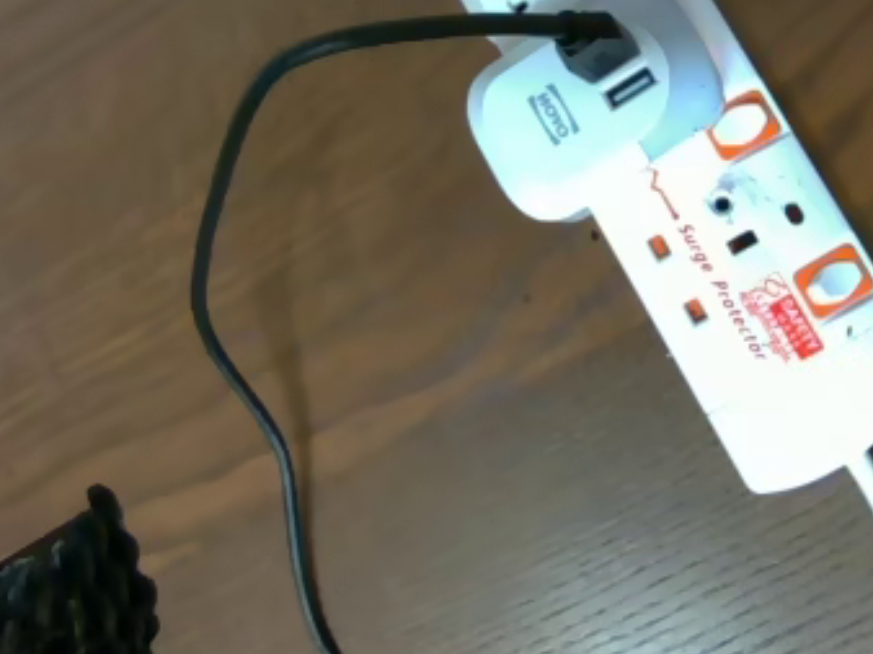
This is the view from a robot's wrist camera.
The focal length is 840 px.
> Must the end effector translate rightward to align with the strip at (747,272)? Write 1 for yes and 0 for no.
1
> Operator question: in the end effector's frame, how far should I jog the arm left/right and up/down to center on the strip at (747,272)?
6.3 centimeters right and 3.7 centimeters down
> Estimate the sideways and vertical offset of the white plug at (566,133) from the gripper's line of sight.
0.8 centimeters right and 0.6 centimeters up
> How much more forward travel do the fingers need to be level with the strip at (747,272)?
approximately 15.3 centimeters
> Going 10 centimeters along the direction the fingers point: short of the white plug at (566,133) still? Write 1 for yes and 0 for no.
1
